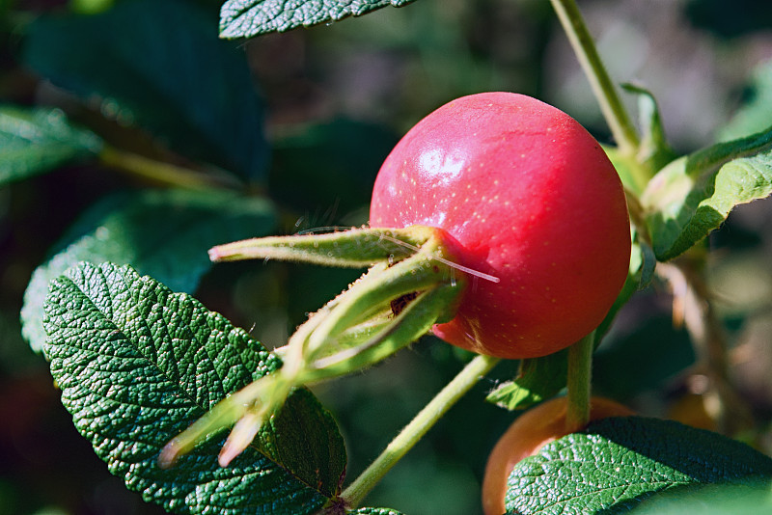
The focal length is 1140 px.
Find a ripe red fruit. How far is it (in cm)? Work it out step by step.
Pixel: (512, 218)
Endpoints: (443, 106), (584, 336)
Size in pixels = sqrt((584 - 443)^2 + (336 - 106)^2) = 270 px
Physical size ≈ 2.3 cm
Depth = focal length * physical size / size in pixels = 1140 * 2.3 / 270 = 9.7 cm
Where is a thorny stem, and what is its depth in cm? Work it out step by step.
Pixel: (706, 343)
Endpoints: (677, 260), (735, 432)
Size in pixels = sqrt((735 - 677)^2 + (432 - 260)^2) = 182 px
Physical size ≈ 2.2 cm
Depth = focal length * physical size / size in pixels = 1140 * 2.2 / 182 = 13.8 cm
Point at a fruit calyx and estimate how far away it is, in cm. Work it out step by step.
Pixel: (339, 324)
Endpoints: (159, 463), (446, 234)
Size in pixels = sqrt((446 - 159)^2 + (463 - 234)^2) = 367 px
Physical size ≈ 3.0 cm
Depth = focal length * physical size / size in pixels = 1140 * 3.0 / 367 = 9.3 cm
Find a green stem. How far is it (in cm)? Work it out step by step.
Pixel: (418, 428)
Endpoints: (346, 503), (489, 357)
Size in pixels = sqrt((489 - 346)^2 + (503 - 357)^2) = 204 px
Physical size ≈ 1.9 cm
Depth = focal length * physical size / size in pixels = 1140 * 1.9 / 204 = 10.6 cm
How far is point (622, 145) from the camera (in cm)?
12.4
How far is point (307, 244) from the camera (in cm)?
9.4
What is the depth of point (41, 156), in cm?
15.2
